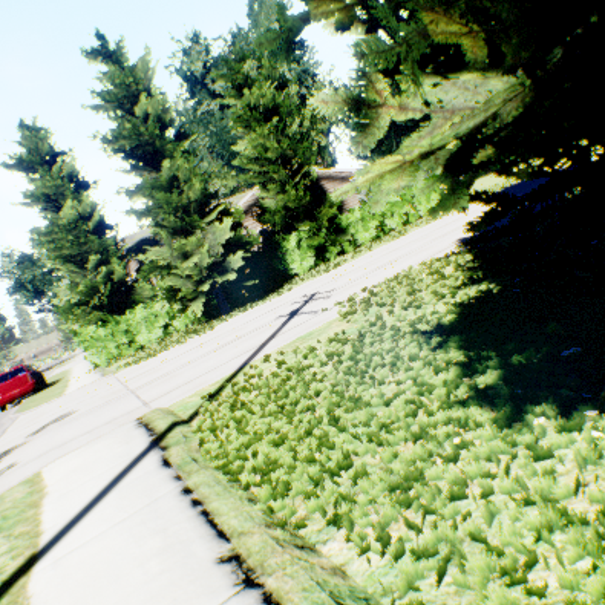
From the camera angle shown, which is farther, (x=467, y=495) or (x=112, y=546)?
(x=112, y=546)

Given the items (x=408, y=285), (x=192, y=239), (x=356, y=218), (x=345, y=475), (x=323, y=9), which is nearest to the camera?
(x=323, y=9)

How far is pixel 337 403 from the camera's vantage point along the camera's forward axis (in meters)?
4.32

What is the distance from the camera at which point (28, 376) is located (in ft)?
72.9

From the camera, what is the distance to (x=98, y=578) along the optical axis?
2.98 meters

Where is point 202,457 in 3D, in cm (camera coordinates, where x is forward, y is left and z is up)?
(444, 90, -142)

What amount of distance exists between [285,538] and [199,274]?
17539 millimetres

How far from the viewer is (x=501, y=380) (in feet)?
11.5

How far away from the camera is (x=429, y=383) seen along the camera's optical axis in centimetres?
387

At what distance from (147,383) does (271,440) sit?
7.75 metres

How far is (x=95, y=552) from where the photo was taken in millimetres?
3365

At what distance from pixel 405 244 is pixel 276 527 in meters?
15.8

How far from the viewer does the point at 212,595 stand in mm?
2340

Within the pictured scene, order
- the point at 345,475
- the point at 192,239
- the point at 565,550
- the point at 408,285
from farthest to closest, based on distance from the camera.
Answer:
the point at 192,239
the point at 408,285
the point at 345,475
the point at 565,550

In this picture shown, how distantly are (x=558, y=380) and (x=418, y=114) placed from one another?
1.98 meters

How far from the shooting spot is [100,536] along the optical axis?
3588mm

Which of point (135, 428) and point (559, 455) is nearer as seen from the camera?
point (559, 455)

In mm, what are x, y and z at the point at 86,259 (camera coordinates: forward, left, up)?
(24340, 10684, 2084)

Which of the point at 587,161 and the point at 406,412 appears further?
the point at 406,412

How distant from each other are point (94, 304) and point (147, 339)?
14.7 feet

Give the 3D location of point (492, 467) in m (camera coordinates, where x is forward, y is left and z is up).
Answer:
(2.55, -1.00, -0.87)

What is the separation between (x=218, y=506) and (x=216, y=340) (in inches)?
412

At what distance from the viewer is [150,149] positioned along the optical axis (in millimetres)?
19862
